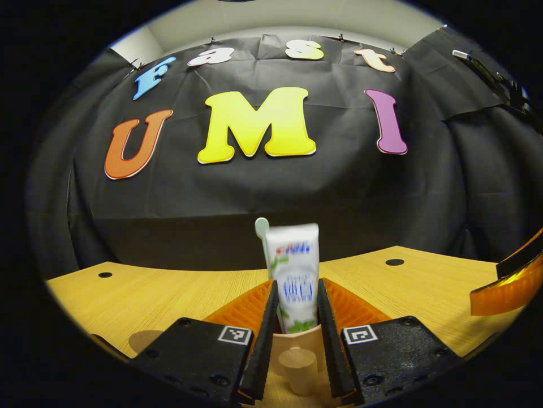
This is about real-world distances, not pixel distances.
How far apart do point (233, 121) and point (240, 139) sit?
7.8cm

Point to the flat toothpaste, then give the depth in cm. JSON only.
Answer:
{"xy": [295, 274], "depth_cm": 12.6}

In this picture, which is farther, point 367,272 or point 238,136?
point 238,136

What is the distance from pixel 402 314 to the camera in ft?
0.463

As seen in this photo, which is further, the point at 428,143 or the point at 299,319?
the point at 428,143

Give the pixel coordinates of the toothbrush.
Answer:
[262, 228]

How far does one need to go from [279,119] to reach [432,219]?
2.114 feet

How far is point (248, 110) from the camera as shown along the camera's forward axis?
47.5 centimetres

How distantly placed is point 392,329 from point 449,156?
83.0 centimetres

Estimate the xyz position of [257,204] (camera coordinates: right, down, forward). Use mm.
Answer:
(-34, 1, 418)

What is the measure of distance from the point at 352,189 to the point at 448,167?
1.664 ft

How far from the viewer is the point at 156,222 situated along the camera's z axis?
394mm

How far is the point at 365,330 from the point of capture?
0.054 metres

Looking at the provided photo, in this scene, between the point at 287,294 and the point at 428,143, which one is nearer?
the point at 287,294

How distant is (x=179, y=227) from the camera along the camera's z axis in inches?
15.61

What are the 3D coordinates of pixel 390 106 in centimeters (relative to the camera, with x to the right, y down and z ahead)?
(41.6, -42.0, 45.8)

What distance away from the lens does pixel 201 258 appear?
392mm

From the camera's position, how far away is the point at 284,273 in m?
0.128

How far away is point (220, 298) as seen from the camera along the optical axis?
261 millimetres
